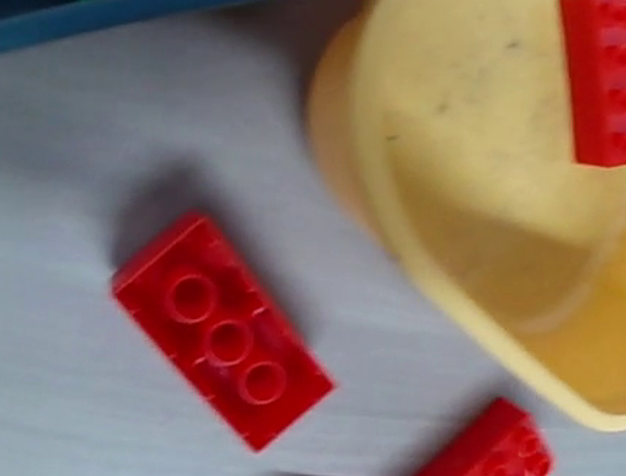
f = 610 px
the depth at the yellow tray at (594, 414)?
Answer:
It's about 6.2 in away.
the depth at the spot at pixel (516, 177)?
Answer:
It's about 8.2 in away.
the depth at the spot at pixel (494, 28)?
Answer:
It's about 7.7 in away.
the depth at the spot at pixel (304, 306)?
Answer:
It's about 7.6 in away.
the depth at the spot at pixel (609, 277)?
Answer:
It's about 8.8 in away.
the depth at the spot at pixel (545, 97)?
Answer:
It's about 8.2 in away.
